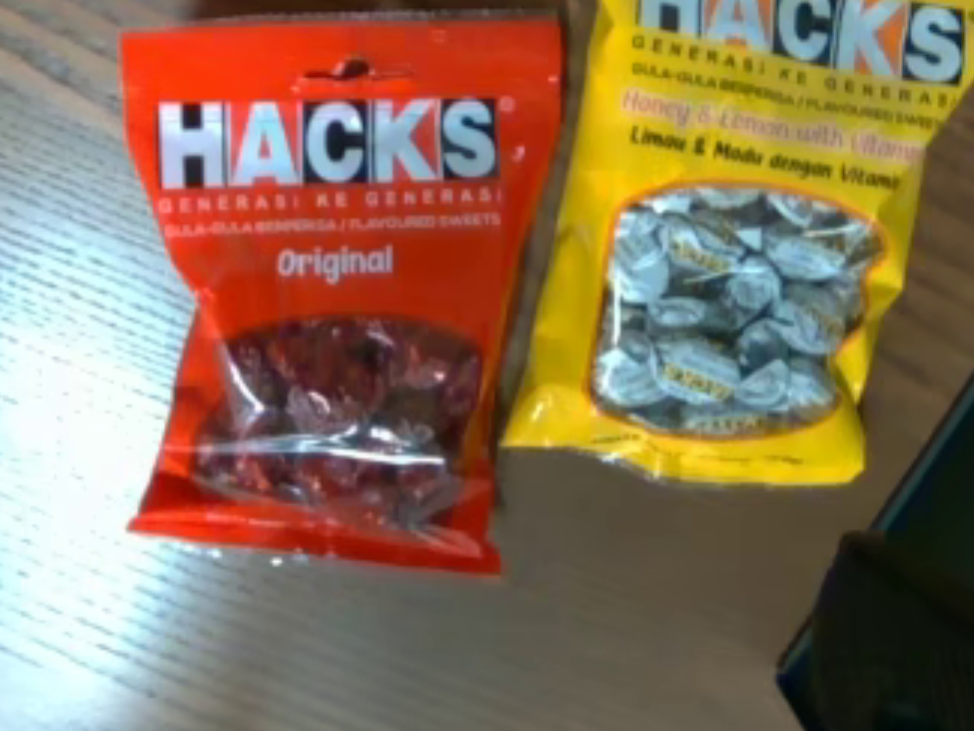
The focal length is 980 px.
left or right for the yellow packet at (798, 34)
right
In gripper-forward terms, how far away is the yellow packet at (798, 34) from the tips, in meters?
roughly 0.181 m
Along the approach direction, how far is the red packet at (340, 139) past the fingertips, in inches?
roughly 6.6 in
